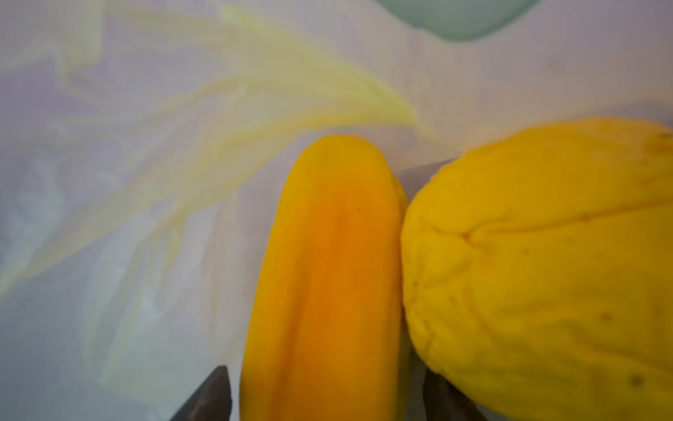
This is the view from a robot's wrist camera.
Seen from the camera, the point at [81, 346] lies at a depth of 0.168 meters.
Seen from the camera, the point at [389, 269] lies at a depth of 0.093 meters.
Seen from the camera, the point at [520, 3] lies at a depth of 0.142 meters.
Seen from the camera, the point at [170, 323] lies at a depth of 0.153 meters.
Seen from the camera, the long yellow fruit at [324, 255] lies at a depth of 0.096 meters.
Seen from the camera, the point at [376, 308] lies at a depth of 0.089 meters.
